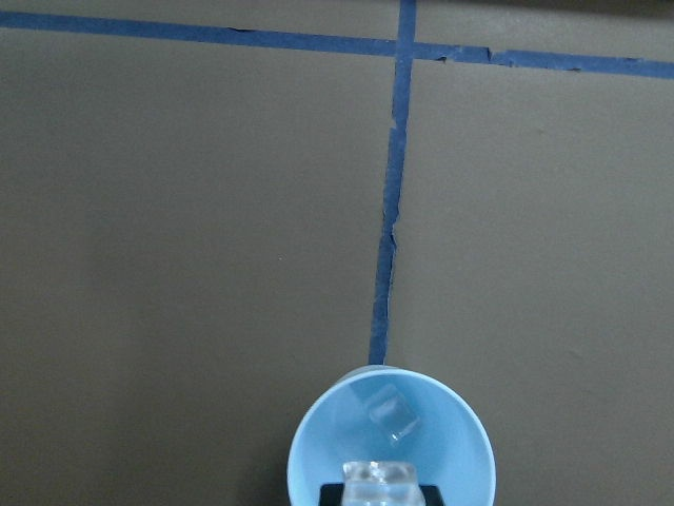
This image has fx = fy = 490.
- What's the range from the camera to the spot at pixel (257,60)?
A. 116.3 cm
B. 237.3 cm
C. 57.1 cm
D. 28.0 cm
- D
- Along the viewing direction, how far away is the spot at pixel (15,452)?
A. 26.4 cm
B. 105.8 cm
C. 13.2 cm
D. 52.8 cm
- A
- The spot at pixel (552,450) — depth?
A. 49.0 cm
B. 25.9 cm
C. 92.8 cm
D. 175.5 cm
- B
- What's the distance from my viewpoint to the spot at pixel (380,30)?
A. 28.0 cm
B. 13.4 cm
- A
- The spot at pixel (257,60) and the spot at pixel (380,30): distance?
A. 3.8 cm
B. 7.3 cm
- B
